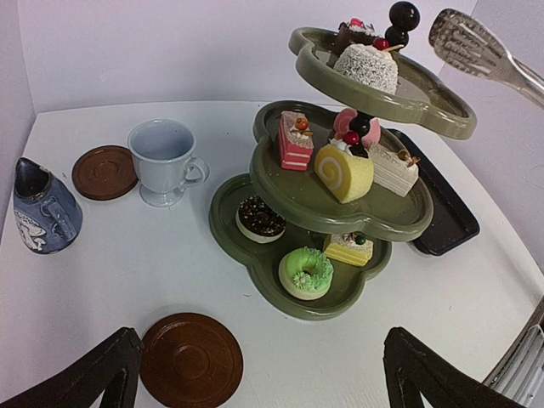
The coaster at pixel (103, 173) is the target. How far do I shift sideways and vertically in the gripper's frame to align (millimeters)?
242 left / 43 down
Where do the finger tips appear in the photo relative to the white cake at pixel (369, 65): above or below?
below
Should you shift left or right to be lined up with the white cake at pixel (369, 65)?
right
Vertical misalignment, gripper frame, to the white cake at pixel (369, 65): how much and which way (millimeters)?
97 up
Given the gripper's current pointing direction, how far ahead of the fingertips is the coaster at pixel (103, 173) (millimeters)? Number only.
305
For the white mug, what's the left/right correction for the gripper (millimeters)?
138 left
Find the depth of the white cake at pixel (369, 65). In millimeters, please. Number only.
193
